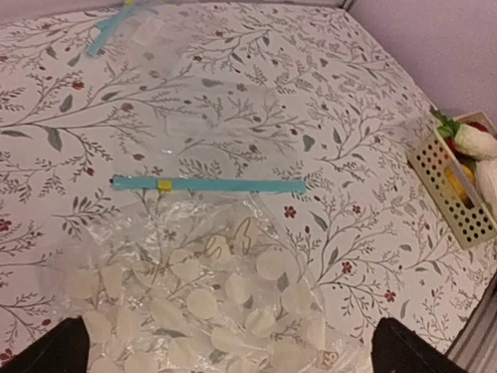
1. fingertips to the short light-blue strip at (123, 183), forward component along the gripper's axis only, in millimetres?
242
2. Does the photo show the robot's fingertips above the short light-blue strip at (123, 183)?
No
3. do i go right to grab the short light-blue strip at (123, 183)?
No
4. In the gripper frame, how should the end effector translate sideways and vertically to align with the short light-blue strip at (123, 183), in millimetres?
left: 112 / down: 74
